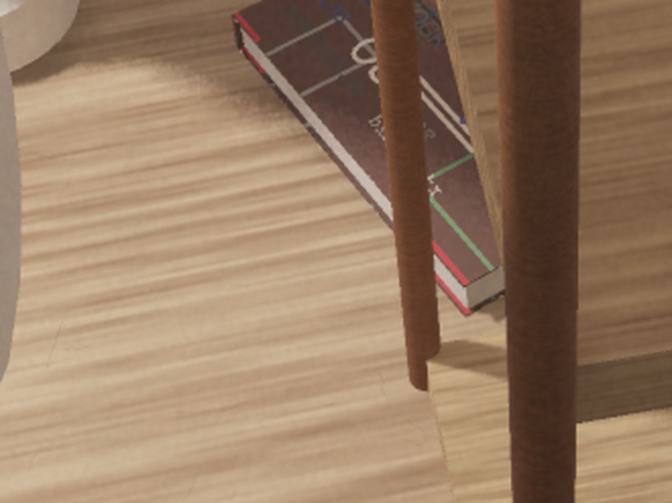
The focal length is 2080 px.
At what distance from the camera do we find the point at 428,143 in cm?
68.8

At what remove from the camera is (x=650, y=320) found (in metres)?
0.33

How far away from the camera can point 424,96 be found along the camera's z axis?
27.59 inches

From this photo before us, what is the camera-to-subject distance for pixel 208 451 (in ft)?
2.11

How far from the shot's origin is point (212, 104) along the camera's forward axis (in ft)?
2.39

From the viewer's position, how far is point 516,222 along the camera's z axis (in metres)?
0.29

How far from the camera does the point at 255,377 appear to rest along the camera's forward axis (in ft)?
2.16

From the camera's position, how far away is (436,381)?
0.63 m
